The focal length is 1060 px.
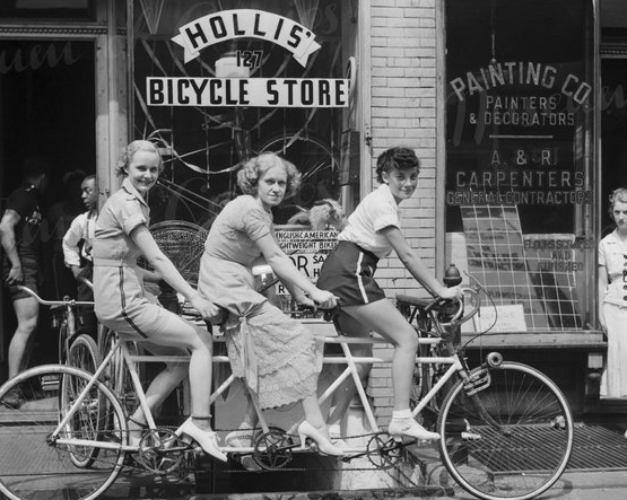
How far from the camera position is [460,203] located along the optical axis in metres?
7.57

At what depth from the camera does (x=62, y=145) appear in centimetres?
844

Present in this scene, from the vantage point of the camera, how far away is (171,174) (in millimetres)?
7144

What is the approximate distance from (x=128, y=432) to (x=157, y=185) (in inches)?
74.7

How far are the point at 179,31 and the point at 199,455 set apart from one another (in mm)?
2818

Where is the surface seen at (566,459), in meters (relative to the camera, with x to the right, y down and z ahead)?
(1.47, 1.22, 6.17)

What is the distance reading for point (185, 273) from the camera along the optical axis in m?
6.97

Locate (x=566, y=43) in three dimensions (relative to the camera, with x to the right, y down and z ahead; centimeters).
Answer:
(182, -148, 772)

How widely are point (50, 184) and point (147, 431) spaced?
3.41 m

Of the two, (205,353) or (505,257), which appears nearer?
(205,353)

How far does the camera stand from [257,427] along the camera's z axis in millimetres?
6100

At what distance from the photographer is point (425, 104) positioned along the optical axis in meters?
7.35

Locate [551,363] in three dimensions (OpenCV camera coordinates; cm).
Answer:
(171, 82, 765)

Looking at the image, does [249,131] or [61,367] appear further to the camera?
[249,131]

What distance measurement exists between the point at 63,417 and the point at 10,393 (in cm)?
33

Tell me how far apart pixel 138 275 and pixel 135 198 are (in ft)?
1.46

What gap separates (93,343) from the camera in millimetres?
6265

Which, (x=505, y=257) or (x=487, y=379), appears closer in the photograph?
(x=487, y=379)

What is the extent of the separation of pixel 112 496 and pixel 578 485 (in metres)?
2.80

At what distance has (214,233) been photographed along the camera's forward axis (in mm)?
6026

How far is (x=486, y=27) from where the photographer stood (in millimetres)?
7583
